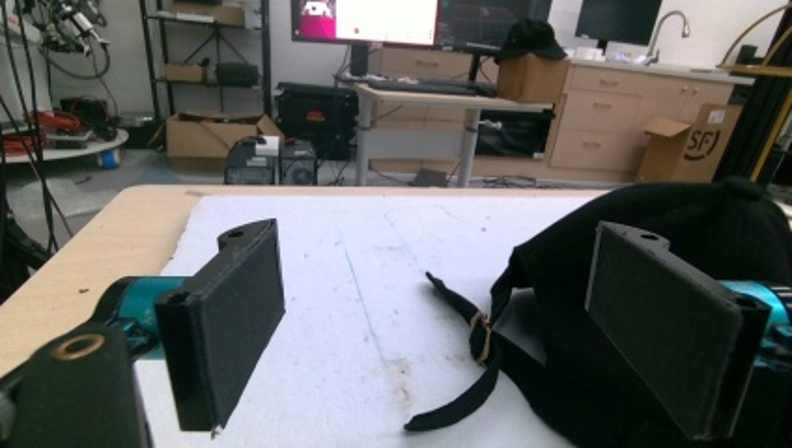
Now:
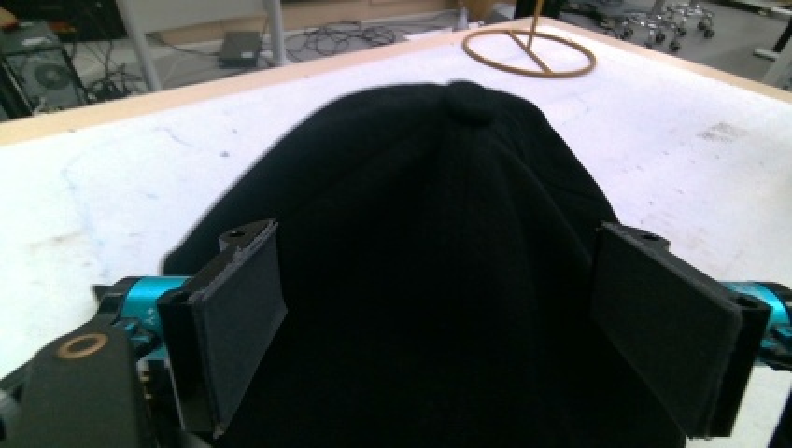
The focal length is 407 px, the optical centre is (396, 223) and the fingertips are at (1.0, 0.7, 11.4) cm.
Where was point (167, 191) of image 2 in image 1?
[449, 240]
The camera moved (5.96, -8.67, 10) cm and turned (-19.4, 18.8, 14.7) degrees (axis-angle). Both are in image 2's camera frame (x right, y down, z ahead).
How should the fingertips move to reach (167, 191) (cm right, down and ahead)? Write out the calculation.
Match in image 1: (449, 240)
Lens distortion: small
Corrected for the turn = (449, 240) rotated by (19.4, -18.8, -14.7) degrees = (298, 101)
Shift in x = 298 − 167 = 131 px
Pixels from centre = 298 − 396 = -98 px
Depth = (focal length × move right − pixels from centre × move ahead) / shift = (407 × 5.96 − (-98) × 10) / 131 = (2425.72 − (-980)) / 131 = 3405.72 / 131 = 26.0 cm
Right of the camera ≈ -14.8 cm
Down from the camera ≈ -2.1 cm
Offset = (right, down, depth) − fingertips = (-14.8, -2.1, 26.0) − (1.0, 0.7, 11.4) = (-15.8, -2.8, 14.6) cm
Between the fingers? no
